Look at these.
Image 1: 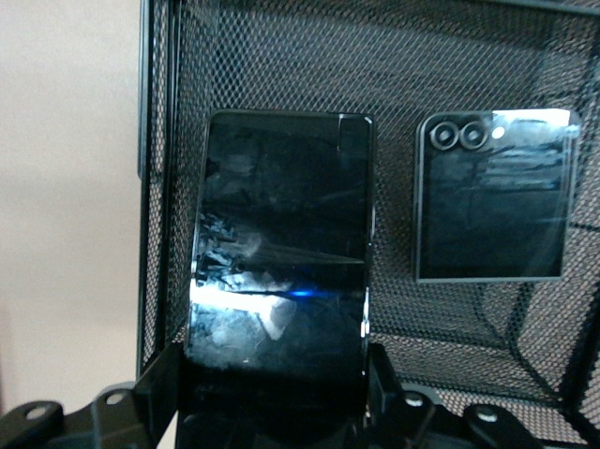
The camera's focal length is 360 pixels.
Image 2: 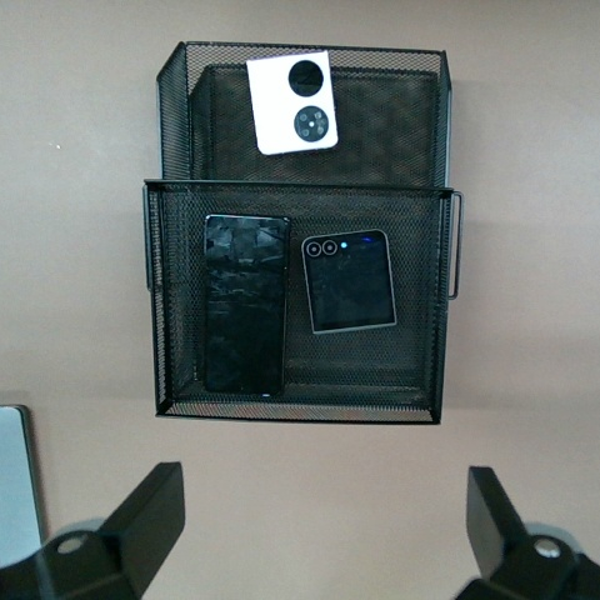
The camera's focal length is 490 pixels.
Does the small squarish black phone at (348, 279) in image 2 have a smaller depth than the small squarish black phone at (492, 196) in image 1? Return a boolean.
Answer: false
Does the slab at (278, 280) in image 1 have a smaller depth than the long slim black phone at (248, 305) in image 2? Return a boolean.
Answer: true
